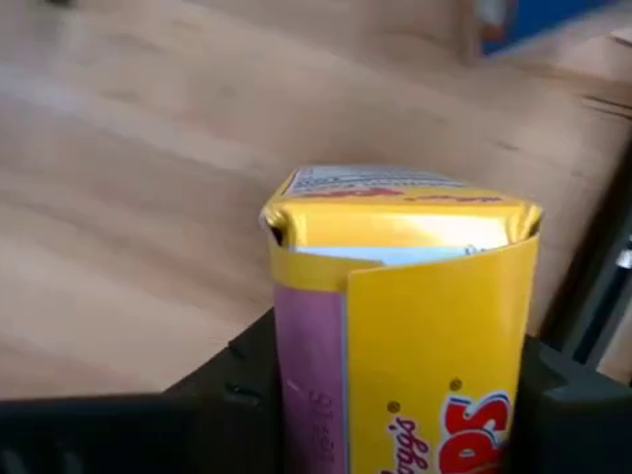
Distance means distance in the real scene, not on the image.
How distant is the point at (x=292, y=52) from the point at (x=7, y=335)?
About 7.4 inches, straight-line.

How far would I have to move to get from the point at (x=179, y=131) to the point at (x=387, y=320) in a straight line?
Around 6.1 inches.

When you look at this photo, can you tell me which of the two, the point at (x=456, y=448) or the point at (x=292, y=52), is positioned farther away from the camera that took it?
The point at (x=292, y=52) is the more distant one.

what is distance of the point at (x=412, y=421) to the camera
Close to 2.3 inches.

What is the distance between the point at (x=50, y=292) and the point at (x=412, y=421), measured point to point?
I get 7.8 inches.

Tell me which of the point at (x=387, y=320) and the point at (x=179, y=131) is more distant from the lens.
The point at (x=179, y=131) lies farther out.

